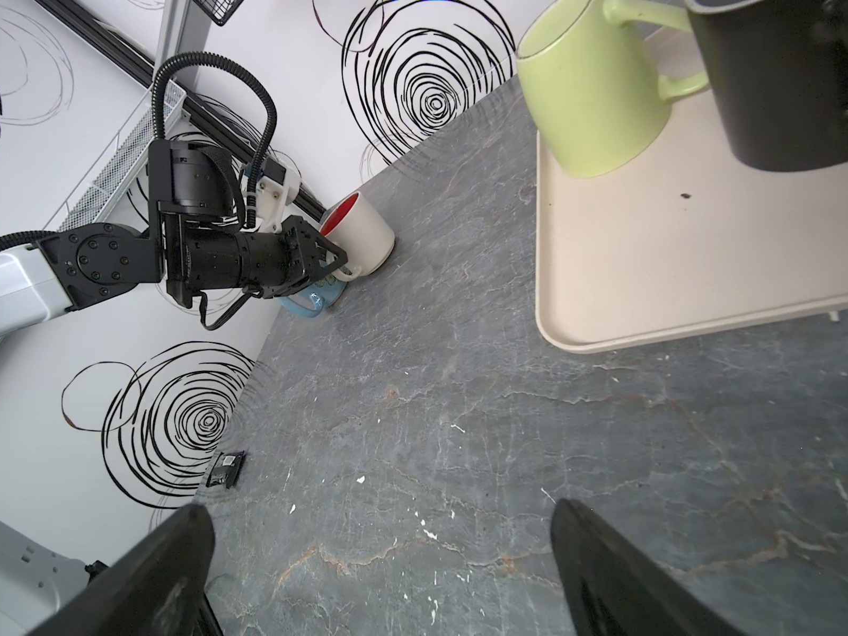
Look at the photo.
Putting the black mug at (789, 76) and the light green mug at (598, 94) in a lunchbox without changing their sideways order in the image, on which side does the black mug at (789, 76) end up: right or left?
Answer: Right
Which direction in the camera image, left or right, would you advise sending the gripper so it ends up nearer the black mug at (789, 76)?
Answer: Right
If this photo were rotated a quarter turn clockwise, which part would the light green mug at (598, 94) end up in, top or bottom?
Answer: Bottom
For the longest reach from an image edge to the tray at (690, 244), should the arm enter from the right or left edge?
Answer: Left
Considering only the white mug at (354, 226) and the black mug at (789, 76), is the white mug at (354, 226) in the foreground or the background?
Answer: The background
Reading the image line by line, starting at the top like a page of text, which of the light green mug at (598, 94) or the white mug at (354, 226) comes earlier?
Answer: The light green mug
